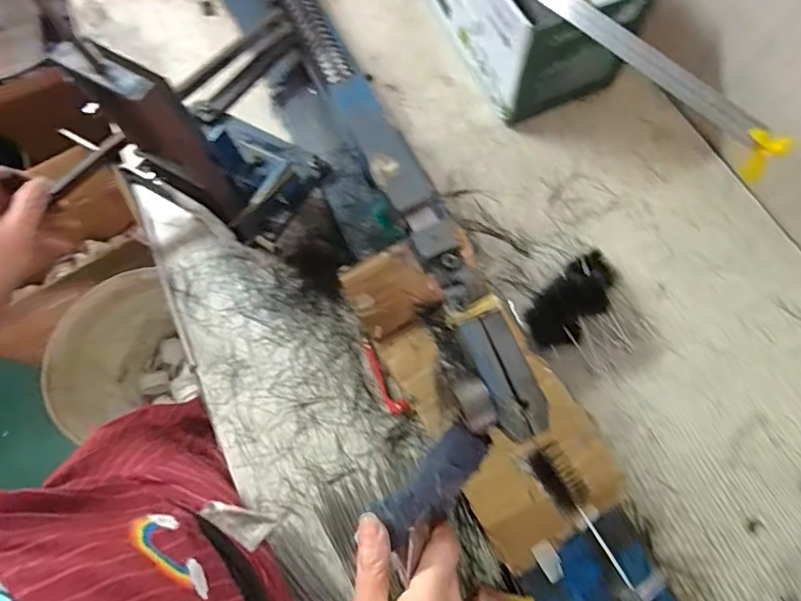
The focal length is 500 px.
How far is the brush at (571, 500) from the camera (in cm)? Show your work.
Opposite edges: (535, 447), (633, 590)
True size across the line of sight ≈ 10.6 cm
Size in the image = √((633 - 535)² + (590 - 447)²) = 173 px
Distance = focal length × true size / size in the image = 500 × 10.6 / 173 = 30.6 cm
